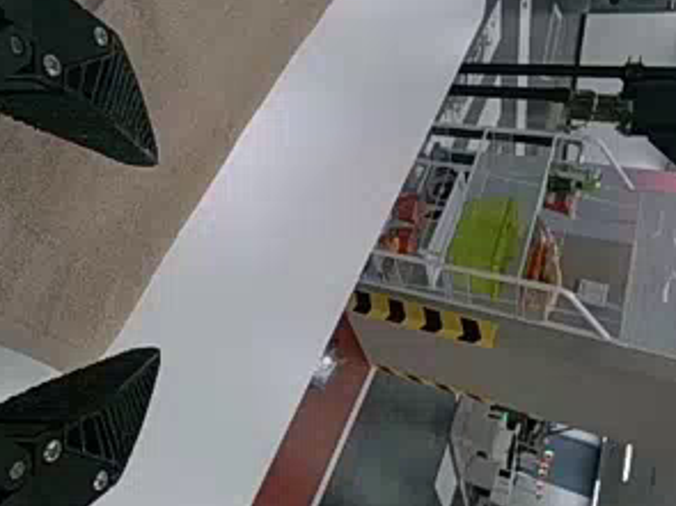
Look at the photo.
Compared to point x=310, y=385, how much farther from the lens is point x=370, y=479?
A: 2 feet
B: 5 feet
B
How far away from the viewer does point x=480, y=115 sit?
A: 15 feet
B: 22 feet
A
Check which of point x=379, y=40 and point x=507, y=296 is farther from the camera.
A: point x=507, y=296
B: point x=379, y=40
A
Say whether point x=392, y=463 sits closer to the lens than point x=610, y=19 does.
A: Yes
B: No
A
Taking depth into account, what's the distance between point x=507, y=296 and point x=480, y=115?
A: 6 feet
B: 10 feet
B
